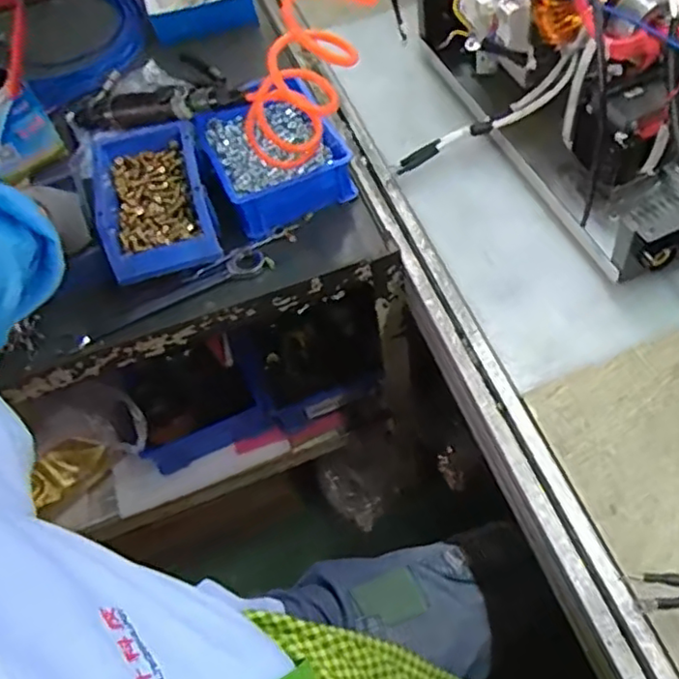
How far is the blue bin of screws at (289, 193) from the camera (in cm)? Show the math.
Edge pixels: (207, 112), (262, 238)
True size ≈ 16.6 cm
Size in pixels = √((262 − 207)² + (238 − 112)²) = 137 px
Focal length ≈ 640 px
Depth = focal length × true size ÷ size in pixels = 640 × 16.6 ÷ 137 = 77.5 cm
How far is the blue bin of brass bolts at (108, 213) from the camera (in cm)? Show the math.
Edge pixels: (128, 130), (166, 274)
True size ≈ 17.2 cm
Size in pixels = √((166 − 128)² + (274 − 130)²) = 149 px
Depth = focal length × true size ÷ size in pixels = 640 × 17.2 ÷ 149 = 73.9 cm
